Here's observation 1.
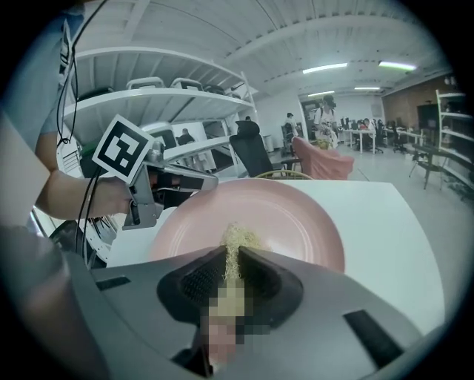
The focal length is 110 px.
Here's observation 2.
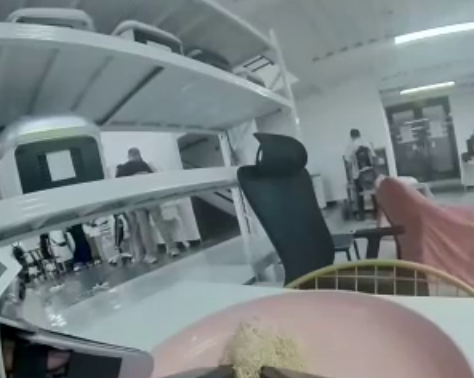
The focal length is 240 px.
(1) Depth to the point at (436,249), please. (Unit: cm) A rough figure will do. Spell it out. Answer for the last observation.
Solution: Ninety-four centimetres.
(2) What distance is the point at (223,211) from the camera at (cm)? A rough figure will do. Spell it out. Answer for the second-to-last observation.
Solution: Twenty-two centimetres.
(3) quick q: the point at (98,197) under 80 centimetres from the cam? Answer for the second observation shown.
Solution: Yep.
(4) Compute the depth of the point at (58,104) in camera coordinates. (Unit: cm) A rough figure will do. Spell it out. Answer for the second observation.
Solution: Eighty-six centimetres.
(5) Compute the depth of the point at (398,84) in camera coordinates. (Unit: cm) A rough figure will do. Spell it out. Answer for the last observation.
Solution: Four hundred fifty-nine centimetres.
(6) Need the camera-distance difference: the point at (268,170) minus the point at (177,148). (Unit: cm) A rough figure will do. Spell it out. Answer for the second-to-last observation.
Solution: Fifty-four centimetres.
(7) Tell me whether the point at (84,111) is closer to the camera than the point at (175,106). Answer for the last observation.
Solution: Yep.
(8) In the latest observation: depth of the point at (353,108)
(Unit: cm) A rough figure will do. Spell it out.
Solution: Four hundred sixty-six centimetres.
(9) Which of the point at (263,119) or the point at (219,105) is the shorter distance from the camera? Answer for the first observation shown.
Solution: The point at (219,105).
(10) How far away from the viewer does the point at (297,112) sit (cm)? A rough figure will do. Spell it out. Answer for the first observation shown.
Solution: Three hundred sixty-six centimetres.
